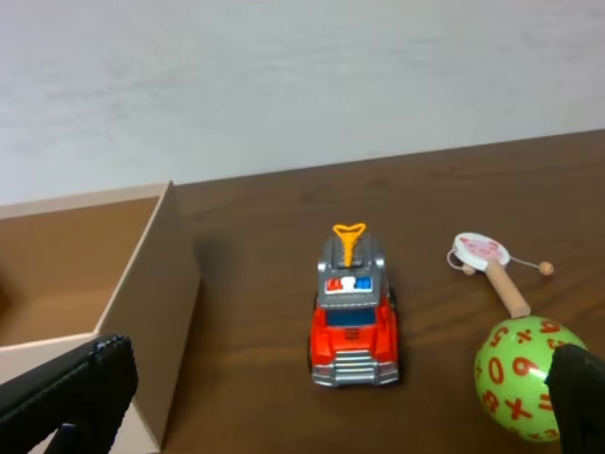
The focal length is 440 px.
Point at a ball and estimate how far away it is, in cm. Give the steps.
Pixel: (515, 352)
Opposite edges: (507, 428), (540, 318)
Apparent span = √((540 − 507)² + (428 − 318)²) = 115 px
Physical span ≈ 6.2 cm
Depth = focal length × physical span ÷ apparent span = 440 × 6.2 ÷ 115 = 23.7 cm
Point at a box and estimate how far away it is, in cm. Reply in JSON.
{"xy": [37, 276], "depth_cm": 40.8}
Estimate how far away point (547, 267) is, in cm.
37.0
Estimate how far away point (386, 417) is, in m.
0.28
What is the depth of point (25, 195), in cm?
60.4
